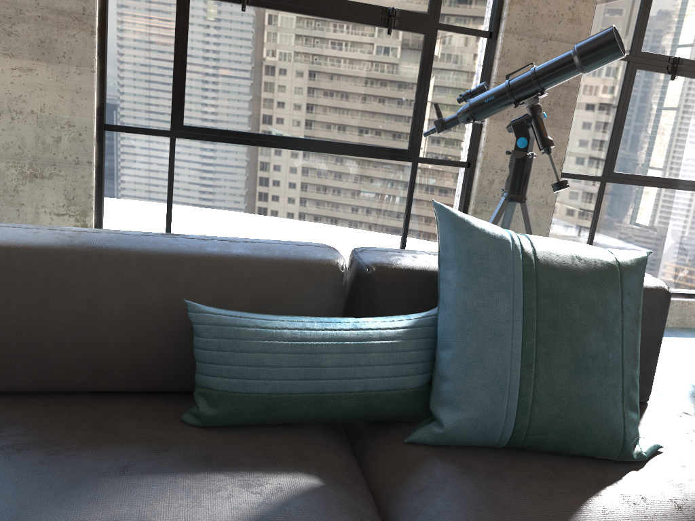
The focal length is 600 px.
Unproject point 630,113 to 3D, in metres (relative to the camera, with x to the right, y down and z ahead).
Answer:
(1.50, -0.78, 3.19)

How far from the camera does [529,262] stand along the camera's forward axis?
1.25m

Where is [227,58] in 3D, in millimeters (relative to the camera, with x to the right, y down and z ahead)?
(-526, -889, 2641)

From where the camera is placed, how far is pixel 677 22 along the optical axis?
10.2 feet

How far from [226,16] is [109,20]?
48 centimetres

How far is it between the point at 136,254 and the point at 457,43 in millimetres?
2150

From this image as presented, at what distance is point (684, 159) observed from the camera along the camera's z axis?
3.34m

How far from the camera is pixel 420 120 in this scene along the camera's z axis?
2.92 m

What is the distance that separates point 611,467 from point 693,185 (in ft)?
9.07

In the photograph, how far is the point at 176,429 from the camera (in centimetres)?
115

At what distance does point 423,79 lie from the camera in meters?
2.86

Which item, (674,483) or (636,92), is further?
(636,92)

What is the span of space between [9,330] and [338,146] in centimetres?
191

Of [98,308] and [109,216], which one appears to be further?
[109,216]

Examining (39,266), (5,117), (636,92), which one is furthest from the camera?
(636,92)

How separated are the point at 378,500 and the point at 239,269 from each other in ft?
1.77

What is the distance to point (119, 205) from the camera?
106 inches

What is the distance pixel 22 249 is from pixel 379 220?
2.01m

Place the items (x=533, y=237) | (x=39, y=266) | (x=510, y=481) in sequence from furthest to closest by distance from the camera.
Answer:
(x=533, y=237) → (x=39, y=266) → (x=510, y=481)

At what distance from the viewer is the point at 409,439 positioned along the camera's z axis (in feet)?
3.93

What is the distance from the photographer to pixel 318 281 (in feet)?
4.35

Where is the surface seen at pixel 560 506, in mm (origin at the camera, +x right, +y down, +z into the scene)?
(370, 428, 1046)

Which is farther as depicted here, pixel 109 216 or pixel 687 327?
pixel 687 327
